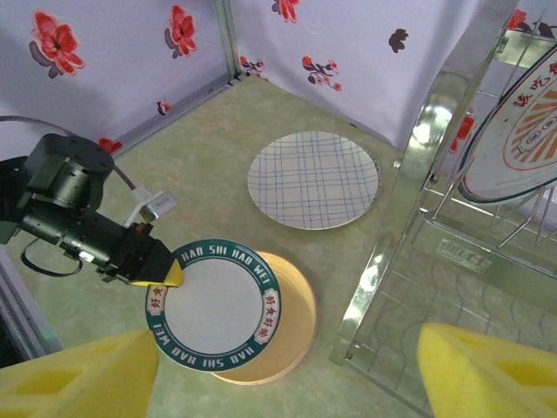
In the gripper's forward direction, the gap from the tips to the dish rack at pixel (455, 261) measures 10.4 centimeters.
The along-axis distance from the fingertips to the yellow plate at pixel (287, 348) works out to 29.7 centimeters.
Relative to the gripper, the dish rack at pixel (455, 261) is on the right.
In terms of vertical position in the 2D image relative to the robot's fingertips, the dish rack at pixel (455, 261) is further up.
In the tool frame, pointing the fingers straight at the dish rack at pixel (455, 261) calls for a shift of 10.5 centimeters right and 4.3 centimeters down.
